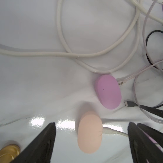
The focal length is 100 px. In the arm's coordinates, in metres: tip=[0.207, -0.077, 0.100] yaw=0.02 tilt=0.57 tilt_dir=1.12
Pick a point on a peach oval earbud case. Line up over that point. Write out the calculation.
Peach oval earbud case: at (89, 133)
Spot straight below the gripper: (78, 103)
Gap right in the picture ~ 0.012 m
Gap up in the picture ~ -0.039 m
Picture right, in the arm's axes = (cos(yaw), sin(yaw)) = (cos(0.02), sin(0.02)) = (1.000, 0.020)
Picture up, in the arm's axes = (-sin(yaw), cos(yaw)) = (-0.020, 1.000)
Move = gap right * picture right + gap up * picture up = 0.012 * (1.000, 0.020) + (-0.039) * (-0.020, 1.000) = (0.013, -0.039) m
Target = tip + move = (0.207, -0.077) + (0.013, -0.039) = (0.220, -0.116) m
Length of the move = sqrt(0.013**2 + (-0.039)**2) = 0.041 m
Lined up to begin with (within 0.02 m)? 0.041 >= 0.02, so no
